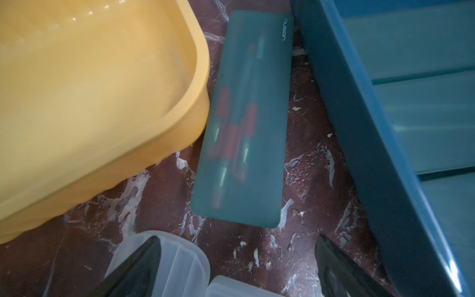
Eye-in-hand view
How far ahead of the fingertips, along the gripper's axis, is the yellow storage box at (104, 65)? Give it in inches. Round it. Spell it out. Answer: six inches
Would the gripper have to move left or right to meet the yellow storage box? Answer: left
In the gripper's camera frame: up or down to point at the yellow storage box? Answer: up
